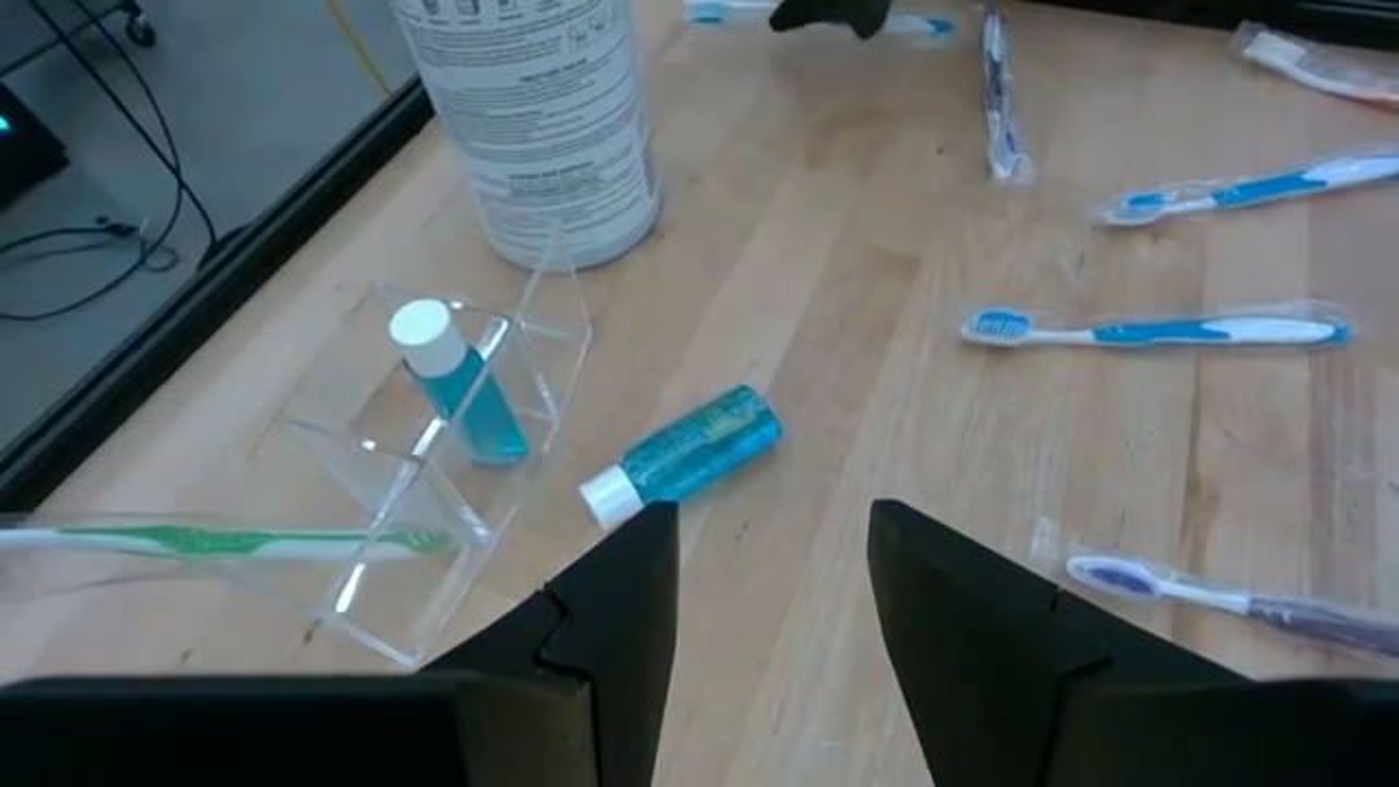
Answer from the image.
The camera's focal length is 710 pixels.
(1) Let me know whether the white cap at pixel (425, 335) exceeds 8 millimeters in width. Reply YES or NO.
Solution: YES.
